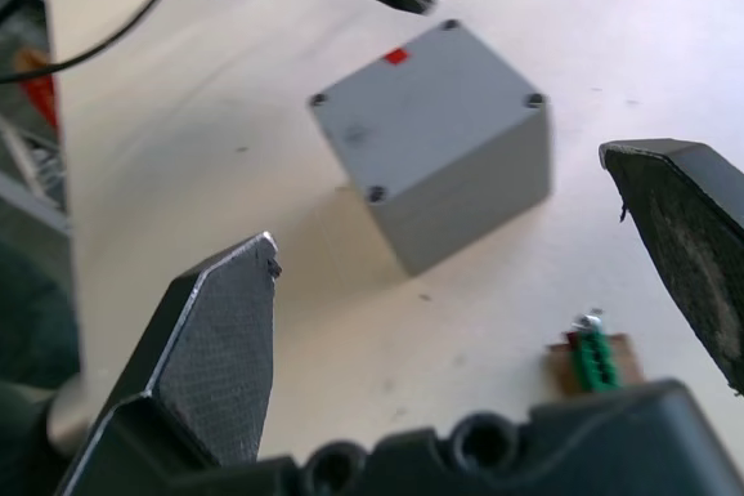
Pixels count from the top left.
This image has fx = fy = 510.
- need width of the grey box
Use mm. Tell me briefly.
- About 79 millimetres across.
